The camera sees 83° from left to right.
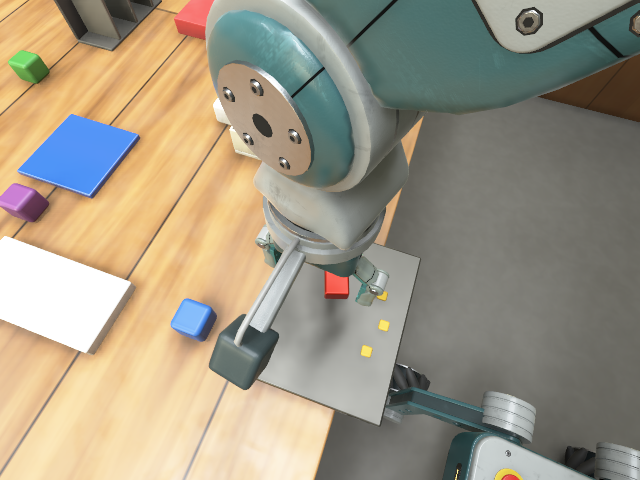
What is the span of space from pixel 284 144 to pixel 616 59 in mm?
83

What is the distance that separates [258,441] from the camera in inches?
12.08

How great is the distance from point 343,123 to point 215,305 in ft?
0.984

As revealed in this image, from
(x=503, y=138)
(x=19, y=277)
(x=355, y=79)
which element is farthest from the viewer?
(x=503, y=138)

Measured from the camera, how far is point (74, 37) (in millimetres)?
548

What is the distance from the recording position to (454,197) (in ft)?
4.421

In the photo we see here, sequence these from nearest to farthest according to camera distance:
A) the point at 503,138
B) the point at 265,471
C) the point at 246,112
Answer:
the point at 246,112 < the point at 265,471 < the point at 503,138

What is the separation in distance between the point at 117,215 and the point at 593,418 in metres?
1.273

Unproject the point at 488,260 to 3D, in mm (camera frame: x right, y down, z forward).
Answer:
(572, 70, 1230)

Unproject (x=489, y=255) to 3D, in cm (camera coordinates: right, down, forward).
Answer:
(58.0, 5.3, 123.9)

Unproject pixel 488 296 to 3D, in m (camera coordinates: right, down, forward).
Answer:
(0.544, 0.182, 1.169)

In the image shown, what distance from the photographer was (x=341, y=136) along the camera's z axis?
0.102 metres

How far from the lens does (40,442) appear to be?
0.990ft

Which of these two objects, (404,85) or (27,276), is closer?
(404,85)

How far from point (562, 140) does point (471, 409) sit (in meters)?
1.308

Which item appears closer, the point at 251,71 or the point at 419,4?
the point at 419,4

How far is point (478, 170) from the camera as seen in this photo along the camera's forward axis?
1.411 meters

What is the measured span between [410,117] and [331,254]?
0.290 ft

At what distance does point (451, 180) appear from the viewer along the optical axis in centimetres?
138.4

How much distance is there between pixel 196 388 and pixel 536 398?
106.1cm

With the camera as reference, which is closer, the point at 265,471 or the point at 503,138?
the point at 265,471

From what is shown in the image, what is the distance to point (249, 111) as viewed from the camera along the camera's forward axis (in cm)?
11.6

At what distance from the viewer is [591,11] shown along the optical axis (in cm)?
5.4
